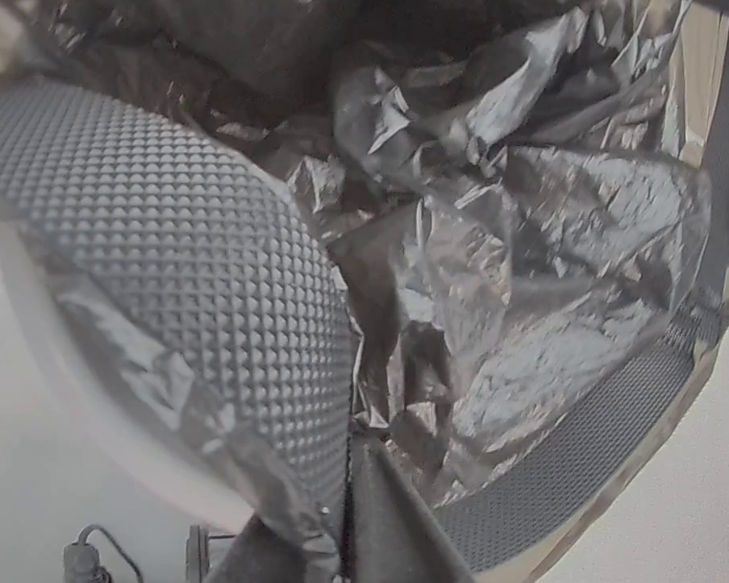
- Depth estimate for point (x=35, y=460), please.
- approx. 11.6 inches
- What distance is point (x=111, y=493) from the camera at?
- approx. 12.7 inches
- distance camera point (x=20, y=425)
- approx. 11.2 inches
- Range to point (x=156, y=535)?
- approx. 13.4 inches
- How long would a straight line from point (x=111, y=493) to point (x=156, y=535) be?
- approx. 2.4 inches
- How much distance separates the camera from point (x=45, y=472)?
- approx. 11.7 inches
- Point (x=45, y=472) from point (x=100, y=493), distance?
- approx. 2.0 inches
